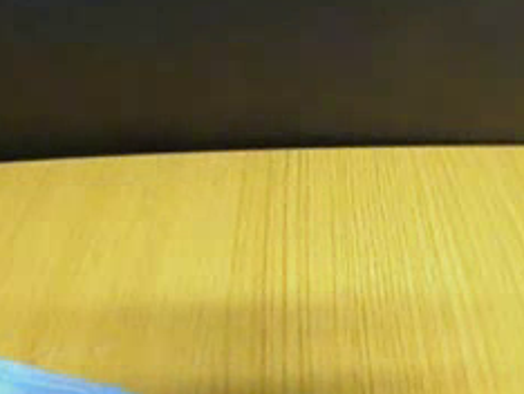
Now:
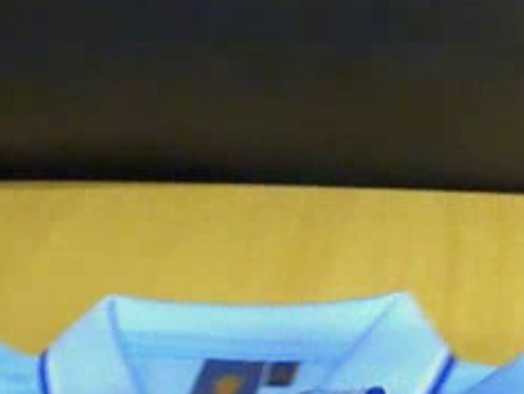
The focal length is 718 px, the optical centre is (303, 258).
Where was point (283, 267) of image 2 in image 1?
out of view
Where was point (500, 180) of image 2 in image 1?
[40, 148]
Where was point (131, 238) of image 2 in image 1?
out of view
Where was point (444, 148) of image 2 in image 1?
out of view
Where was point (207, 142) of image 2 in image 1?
out of view
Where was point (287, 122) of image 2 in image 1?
out of view
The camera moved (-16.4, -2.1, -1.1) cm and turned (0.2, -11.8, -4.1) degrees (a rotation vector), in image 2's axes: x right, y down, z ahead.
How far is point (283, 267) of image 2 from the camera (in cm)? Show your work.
Match in image 1: out of view, so can't triangulate
Depth by eye ≈ 35.7 cm
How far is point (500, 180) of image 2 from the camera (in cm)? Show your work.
Match in image 1: (40, 148)
Lens distortion: too large to triangulate
Depth by eye ≈ 38.0 cm
